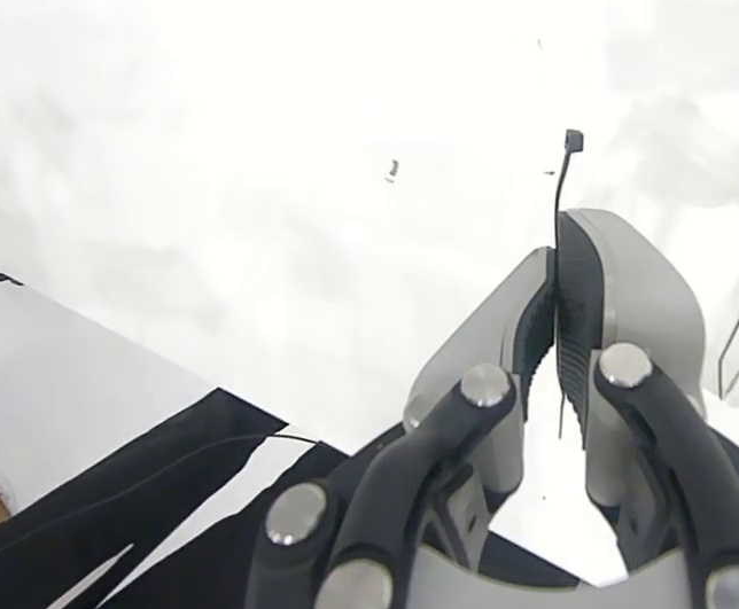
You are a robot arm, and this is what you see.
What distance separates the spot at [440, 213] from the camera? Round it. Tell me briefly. In camera coordinates, the spot at [440, 213] has a depth of 23cm.
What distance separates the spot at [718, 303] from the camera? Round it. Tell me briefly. In camera coordinates, the spot at [718, 303] has a depth of 16cm.
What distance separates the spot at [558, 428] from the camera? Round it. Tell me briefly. In camera coordinates, the spot at [558, 428] has a depth of 24cm.
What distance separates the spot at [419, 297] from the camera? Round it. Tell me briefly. In camera coordinates, the spot at [419, 297] has a depth of 26cm.
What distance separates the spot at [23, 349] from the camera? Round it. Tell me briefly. In camera coordinates, the spot at [23, 349] has a depth of 288cm.
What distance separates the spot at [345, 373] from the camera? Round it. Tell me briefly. In camera coordinates, the spot at [345, 373] has a depth of 33cm.
